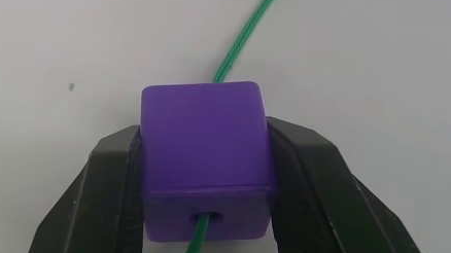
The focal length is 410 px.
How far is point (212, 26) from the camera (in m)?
0.135
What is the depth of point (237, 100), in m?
0.092
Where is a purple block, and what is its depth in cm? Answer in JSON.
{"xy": [209, 164], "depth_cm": 8.4}
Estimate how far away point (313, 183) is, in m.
0.066
